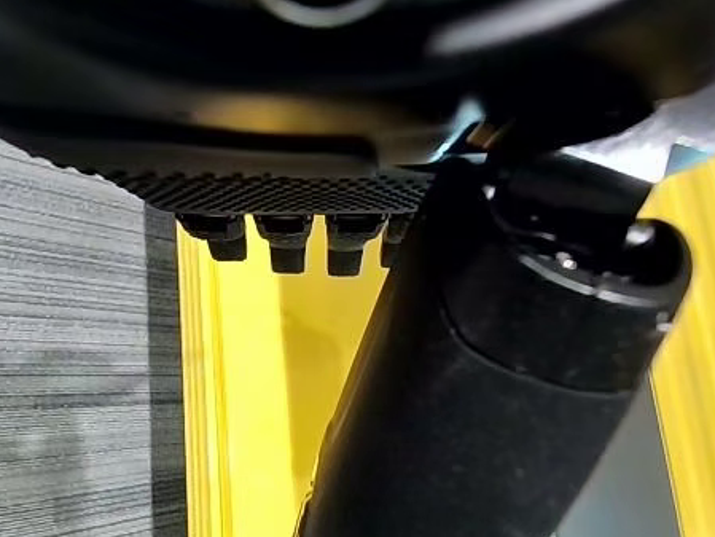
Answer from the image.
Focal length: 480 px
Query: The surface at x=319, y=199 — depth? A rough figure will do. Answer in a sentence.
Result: The surface at x=319, y=199 lies at roughly 8 centimeters from the camera.
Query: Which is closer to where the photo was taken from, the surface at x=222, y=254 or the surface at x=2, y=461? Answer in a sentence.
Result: Of the surface at x=222, y=254 and the surface at x=2, y=461, the camera is closer to the surface at x=222, y=254.
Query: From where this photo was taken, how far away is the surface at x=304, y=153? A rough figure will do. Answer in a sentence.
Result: Looking through the camera, the surface at x=304, y=153 is about 6 centimeters away.
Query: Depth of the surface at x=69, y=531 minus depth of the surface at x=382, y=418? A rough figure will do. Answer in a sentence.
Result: The surface at x=69, y=531 sits deeper in the scene than the surface at x=382, y=418, by 39 centimeters.
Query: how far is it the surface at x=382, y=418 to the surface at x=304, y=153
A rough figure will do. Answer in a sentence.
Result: Going straight from the surface at x=382, y=418 to the surface at x=304, y=153 covers 4 centimeters.
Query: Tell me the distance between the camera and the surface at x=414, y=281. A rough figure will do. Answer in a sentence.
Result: As far as I can tell, the surface at x=414, y=281 is 7 centimeters from the camera.
